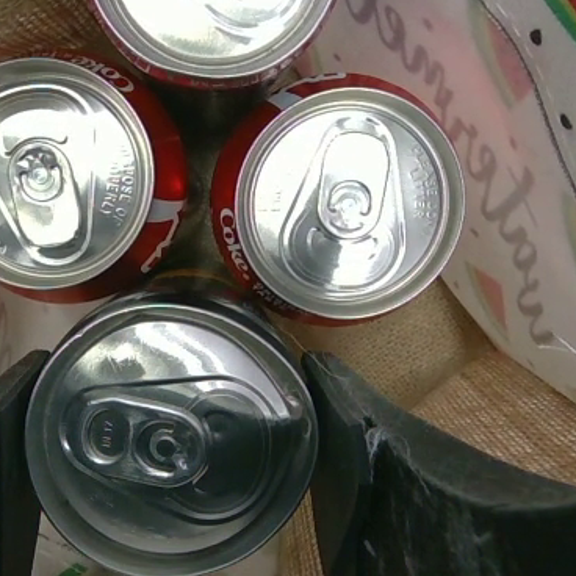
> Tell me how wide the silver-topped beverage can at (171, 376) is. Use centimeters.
5.4 cm.
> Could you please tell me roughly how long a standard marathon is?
About 42.2 kilometres
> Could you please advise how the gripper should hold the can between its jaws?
Grip it gently but firmly around its sides so that it doesn't dent or slip.
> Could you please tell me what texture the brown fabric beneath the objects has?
A coarse, woven texture
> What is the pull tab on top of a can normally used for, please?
Opening the can
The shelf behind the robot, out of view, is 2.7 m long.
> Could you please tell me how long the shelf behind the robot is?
2.7 m
